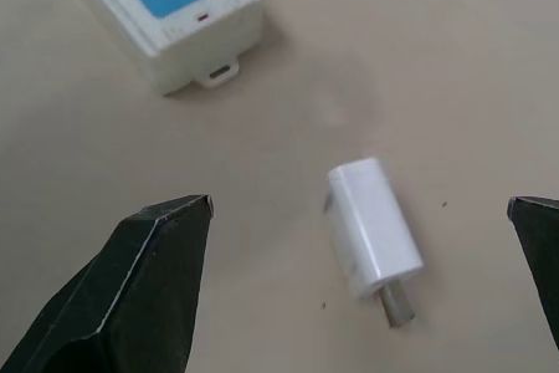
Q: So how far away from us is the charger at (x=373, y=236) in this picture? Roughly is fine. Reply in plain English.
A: The depth of the charger at (x=373, y=236) is 7 inches.
